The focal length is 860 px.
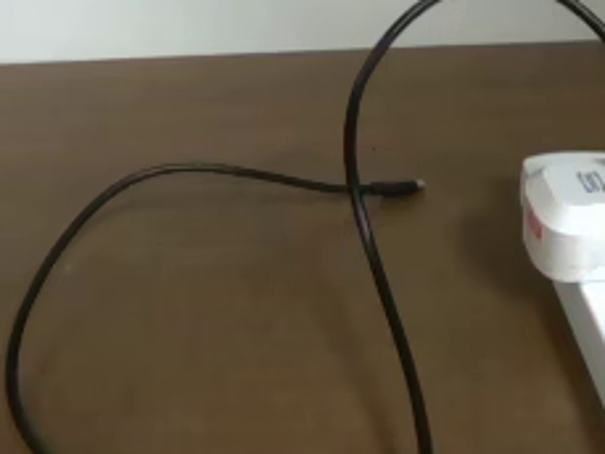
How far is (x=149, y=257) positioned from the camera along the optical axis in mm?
425

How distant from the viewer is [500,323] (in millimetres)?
377

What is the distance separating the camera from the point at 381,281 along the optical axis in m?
0.38

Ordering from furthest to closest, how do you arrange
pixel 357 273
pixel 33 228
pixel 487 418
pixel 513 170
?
pixel 513 170 > pixel 33 228 > pixel 357 273 > pixel 487 418

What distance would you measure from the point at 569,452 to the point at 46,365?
0.21 meters

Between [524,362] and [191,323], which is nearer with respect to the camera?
[524,362]

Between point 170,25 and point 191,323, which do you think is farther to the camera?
point 170,25

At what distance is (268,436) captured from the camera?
328 mm

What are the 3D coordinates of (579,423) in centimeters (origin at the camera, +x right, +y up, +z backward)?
(10.4, -7.3, -32.9)

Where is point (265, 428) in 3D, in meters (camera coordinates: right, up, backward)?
(-0.014, -0.076, -0.332)

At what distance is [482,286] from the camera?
1.304ft

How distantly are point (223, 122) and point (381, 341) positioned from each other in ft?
0.74

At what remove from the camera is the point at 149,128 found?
1.770 feet

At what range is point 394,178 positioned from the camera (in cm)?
48.0

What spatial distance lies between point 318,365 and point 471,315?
0.07m

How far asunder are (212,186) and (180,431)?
0.18 metres

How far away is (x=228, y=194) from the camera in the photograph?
470 millimetres

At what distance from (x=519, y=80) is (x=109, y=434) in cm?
37.5

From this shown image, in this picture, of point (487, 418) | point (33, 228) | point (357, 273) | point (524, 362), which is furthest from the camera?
point (33, 228)

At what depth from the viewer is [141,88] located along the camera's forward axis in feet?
1.94

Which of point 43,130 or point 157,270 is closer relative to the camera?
point 157,270

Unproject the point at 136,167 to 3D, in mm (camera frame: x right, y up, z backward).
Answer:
(-97, 35, -499)

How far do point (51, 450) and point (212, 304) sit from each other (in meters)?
0.10
